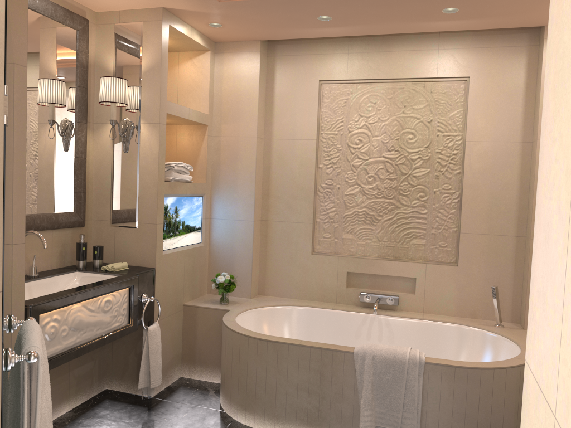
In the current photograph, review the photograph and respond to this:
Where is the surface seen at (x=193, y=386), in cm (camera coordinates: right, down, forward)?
(-64, 120, 343)

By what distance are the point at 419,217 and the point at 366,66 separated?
1170mm

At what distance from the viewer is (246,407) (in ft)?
9.51

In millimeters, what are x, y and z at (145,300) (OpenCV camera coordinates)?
(-862, 535, 3051)

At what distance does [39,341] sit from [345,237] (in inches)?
104

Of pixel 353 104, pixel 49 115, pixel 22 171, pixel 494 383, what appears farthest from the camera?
pixel 353 104

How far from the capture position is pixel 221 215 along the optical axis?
3.86m

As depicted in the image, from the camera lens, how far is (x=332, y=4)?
9.58 ft

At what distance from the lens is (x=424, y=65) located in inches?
138

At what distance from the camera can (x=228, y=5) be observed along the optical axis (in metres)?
3.02

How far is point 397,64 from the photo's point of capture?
3561mm

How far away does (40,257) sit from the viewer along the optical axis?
114 inches

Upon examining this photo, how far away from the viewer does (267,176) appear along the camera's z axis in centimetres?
389

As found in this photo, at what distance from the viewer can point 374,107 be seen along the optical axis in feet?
12.0

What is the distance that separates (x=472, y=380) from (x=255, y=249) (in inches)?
73.4

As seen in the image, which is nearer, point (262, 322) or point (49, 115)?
point (49, 115)

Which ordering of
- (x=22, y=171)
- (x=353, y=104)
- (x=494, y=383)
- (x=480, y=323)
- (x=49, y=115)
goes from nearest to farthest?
(x=22, y=171) → (x=494, y=383) → (x=49, y=115) → (x=480, y=323) → (x=353, y=104)

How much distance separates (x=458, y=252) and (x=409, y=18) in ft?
5.31

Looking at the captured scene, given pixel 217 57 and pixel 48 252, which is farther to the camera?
pixel 217 57

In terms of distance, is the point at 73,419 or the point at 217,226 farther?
the point at 217,226

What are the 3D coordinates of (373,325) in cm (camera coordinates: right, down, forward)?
(63, 79, 350)

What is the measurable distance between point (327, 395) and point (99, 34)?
2660 mm

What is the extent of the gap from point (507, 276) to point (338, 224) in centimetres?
123
